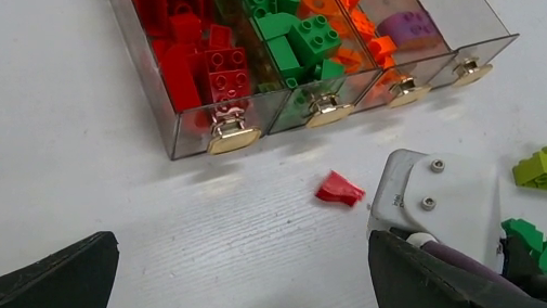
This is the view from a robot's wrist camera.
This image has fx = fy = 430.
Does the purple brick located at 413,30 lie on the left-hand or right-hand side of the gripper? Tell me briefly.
For alignment with the purple brick located at 413,30, the direction of travel is right.
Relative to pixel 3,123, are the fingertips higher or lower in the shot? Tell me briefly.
The fingertips are lower in the shot.
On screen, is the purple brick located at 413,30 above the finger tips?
Yep.
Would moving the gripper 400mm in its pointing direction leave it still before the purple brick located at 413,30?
nope
